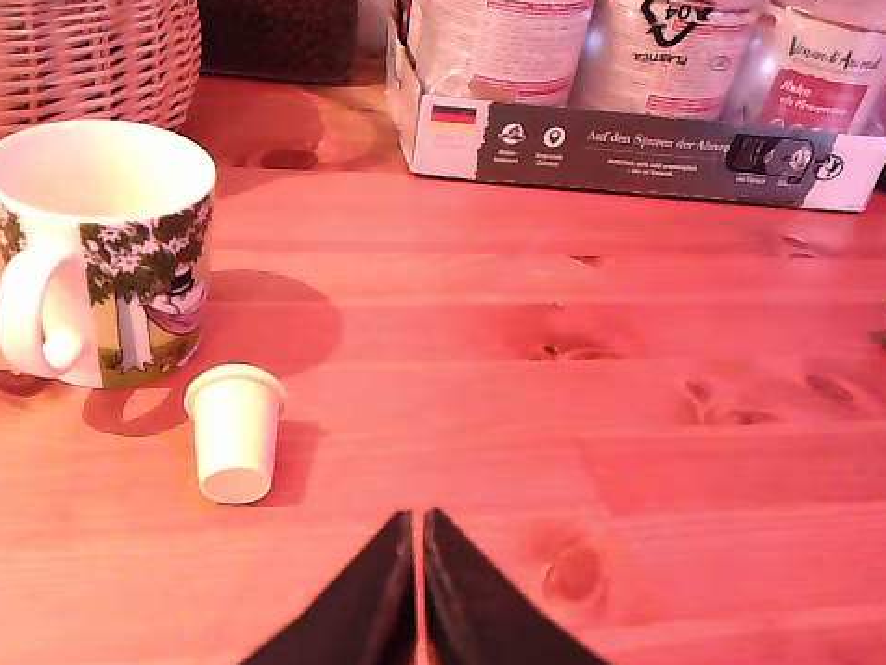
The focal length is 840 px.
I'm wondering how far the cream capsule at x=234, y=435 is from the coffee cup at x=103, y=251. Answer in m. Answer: 0.078 m
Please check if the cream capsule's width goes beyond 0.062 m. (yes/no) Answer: No
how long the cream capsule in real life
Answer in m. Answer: 0.049 m
